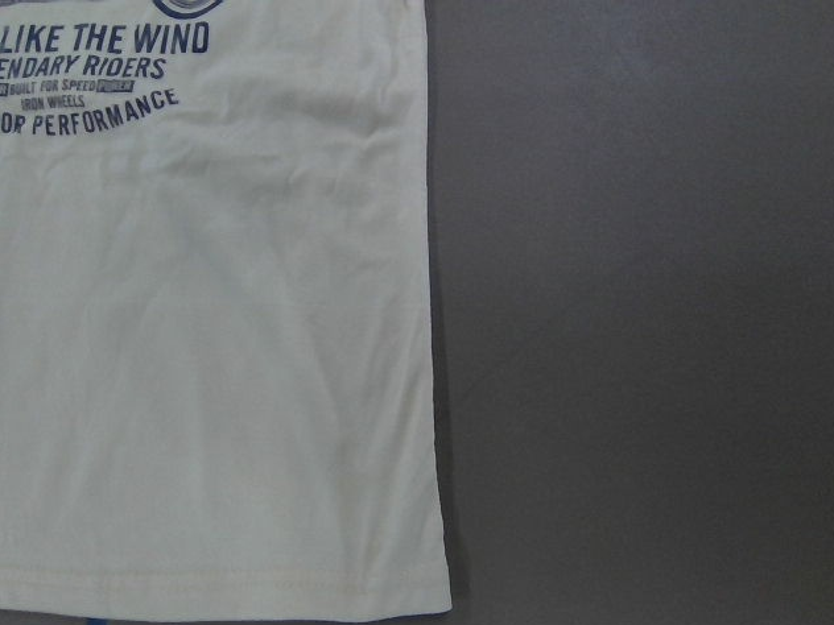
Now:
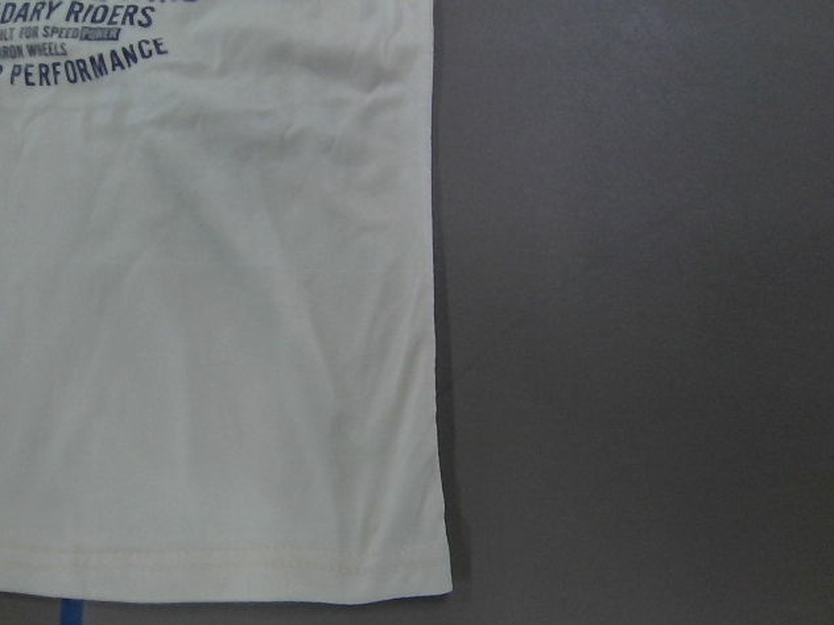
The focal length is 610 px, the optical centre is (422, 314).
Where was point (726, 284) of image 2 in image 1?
[708, 313]
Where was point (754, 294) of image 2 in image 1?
[735, 323]
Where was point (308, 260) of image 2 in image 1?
[312, 296]
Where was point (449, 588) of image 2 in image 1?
[449, 607]
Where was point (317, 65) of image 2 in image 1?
[318, 111]
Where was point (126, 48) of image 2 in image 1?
[139, 99]
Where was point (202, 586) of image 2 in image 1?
[217, 605]
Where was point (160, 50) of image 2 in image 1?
[171, 101]
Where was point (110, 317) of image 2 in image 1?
[128, 352]
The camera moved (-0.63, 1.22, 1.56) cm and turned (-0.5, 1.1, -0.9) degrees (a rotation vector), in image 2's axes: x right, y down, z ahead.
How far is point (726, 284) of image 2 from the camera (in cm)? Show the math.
In image 1: (708, 313)
Lens distortion: small
Without the rotation = (708, 313) rotated by (0.5, -1.1, 0.9) degrees = (694, 312)
Disparity in x = 694 - 726 = -32 px
Pixels from centre = 694 - 422 = 272 px
Depth = (focal length * move right - pixels from centre * move ahead) / disparity = (610 * (-0.63) - 272 * 1.56) / (-32) = (-384.3 - 424.32) / (-32) = -808.62 / (-32) = 25.3 cm
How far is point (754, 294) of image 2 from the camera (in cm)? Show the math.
In image 1: (735, 323)
Lens distortion: small
Without the rotation = (735, 323) rotated by (0.5, -1.1, 0.9) degrees = (720, 322)
Disparity in x = 720 - 754 = -34 px
Pixels from centre = 720 - 422 = 298 px
Depth = (focal length * move right - pixels from centre * move ahead) / disparity = (610 * (-0.63) - 298 * 1.56) / (-34) = (-384.3 - 464.88) / (-34) = -849.18 / (-34) = 25.0 cm
